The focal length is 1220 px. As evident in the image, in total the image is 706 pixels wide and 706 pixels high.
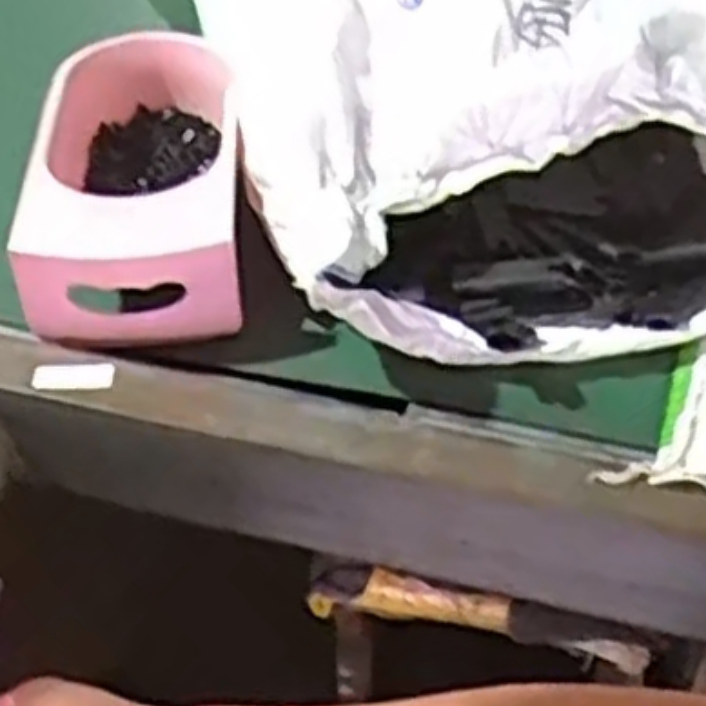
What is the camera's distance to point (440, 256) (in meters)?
0.901

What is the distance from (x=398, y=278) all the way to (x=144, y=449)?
228 mm

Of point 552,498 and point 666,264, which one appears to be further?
point 666,264

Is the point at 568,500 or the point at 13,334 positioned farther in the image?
the point at 13,334

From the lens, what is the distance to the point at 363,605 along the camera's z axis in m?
1.058

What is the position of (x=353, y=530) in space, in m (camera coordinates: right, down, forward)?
(0.000, 0.121, 0.837)

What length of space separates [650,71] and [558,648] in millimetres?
488

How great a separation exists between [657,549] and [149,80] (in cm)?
59.2

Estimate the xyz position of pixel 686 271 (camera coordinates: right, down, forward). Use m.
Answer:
(0.248, -0.061, 0.900)

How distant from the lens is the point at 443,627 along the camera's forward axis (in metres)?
1.089

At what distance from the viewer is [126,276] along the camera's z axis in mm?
837

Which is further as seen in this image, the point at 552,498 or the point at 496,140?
the point at 496,140

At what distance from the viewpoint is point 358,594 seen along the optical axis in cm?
102.6

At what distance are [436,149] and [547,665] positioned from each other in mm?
479

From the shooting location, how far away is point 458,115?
2.710 feet

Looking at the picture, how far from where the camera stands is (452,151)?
837 millimetres

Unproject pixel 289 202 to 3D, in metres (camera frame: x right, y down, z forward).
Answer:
(-0.044, -0.105, 0.851)

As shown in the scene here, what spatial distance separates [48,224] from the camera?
0.829m

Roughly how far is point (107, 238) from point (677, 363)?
1.328 feet

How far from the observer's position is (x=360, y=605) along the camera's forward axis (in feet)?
3.463

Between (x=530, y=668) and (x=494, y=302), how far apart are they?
360 millimetres
